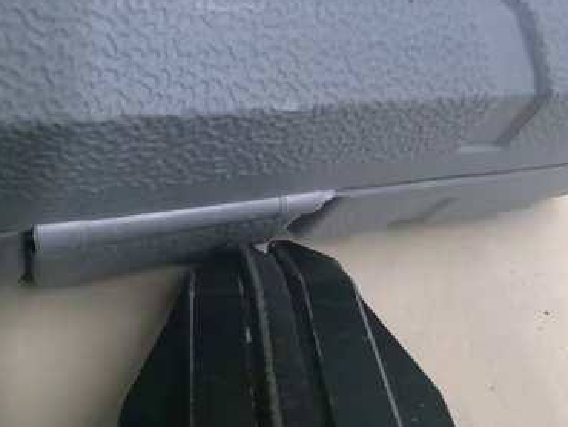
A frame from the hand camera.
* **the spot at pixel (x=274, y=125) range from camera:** 6.4 cm
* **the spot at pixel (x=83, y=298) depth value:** 8.7 cm
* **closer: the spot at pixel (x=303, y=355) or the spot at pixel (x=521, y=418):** The spot at pixel (x=303, y=355)
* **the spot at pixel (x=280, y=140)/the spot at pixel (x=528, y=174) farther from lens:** The spot at pixel (x=528, y=174)
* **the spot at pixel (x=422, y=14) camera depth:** 7.5 cm
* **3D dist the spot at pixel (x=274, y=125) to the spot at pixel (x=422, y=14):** 2.5 cm
